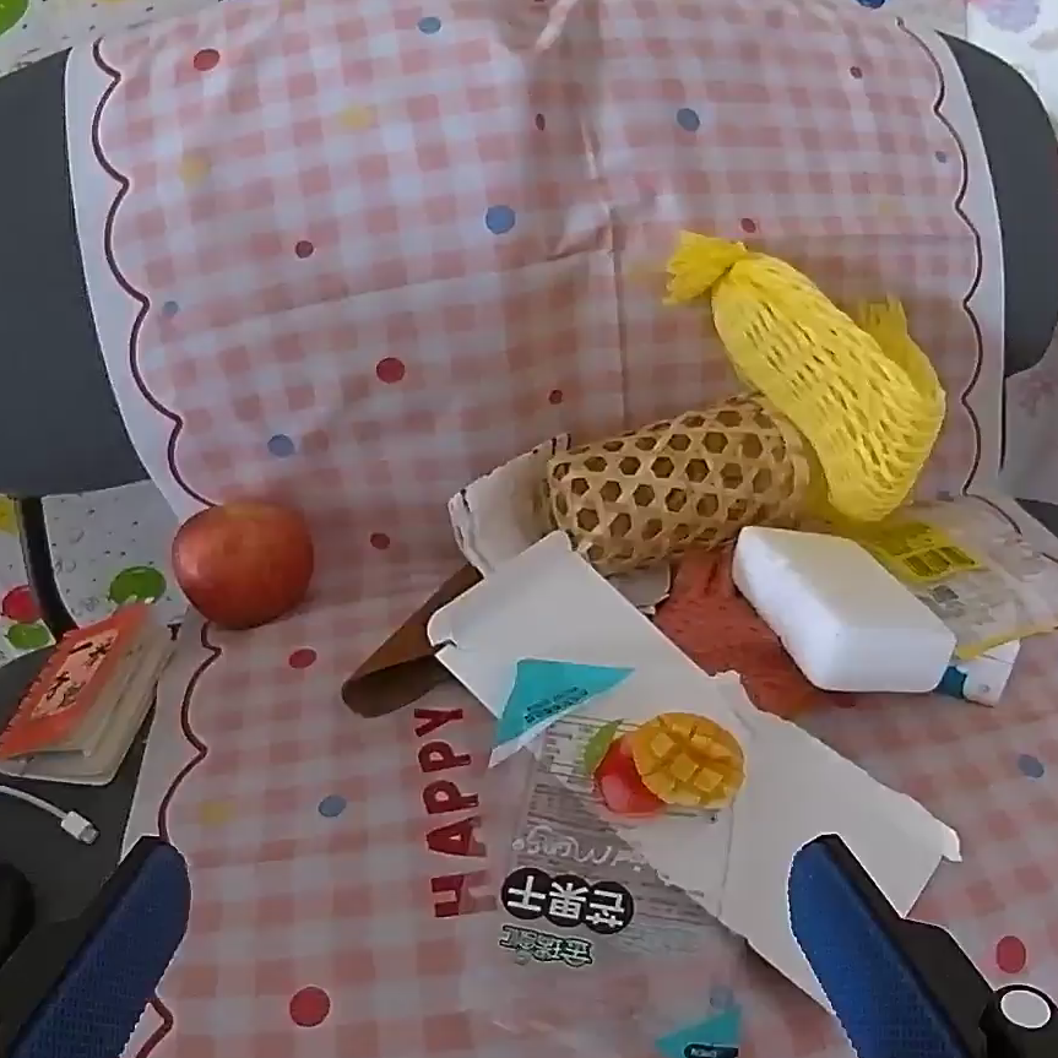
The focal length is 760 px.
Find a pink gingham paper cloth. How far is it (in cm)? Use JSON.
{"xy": [379, 224], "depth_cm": 34.2}
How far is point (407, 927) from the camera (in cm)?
26.0
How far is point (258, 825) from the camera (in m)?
0.305
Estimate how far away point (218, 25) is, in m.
0.295
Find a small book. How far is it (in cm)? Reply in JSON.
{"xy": [72, 728], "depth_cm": 32.0}
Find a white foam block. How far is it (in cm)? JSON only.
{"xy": [835, 606], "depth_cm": 28.6}
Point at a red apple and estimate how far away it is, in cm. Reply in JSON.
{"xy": [243, 562], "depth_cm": 39.6}
